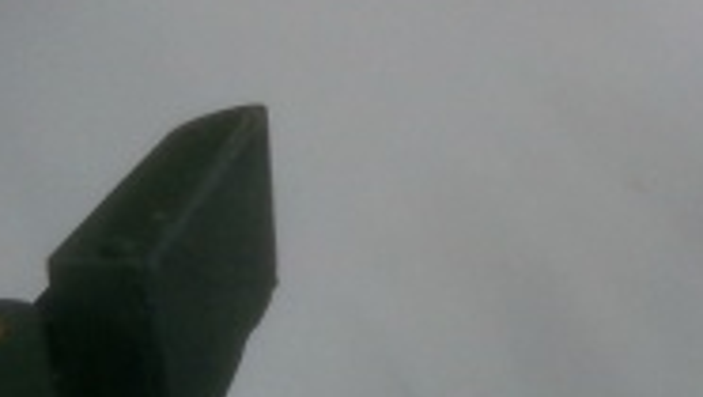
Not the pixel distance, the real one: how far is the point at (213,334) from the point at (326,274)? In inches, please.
5.4 in
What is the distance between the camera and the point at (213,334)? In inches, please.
3.3 in
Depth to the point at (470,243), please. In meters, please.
0.220 m
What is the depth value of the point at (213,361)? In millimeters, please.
85 mm
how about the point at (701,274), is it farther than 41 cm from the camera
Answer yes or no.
No
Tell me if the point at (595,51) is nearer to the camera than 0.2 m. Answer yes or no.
No
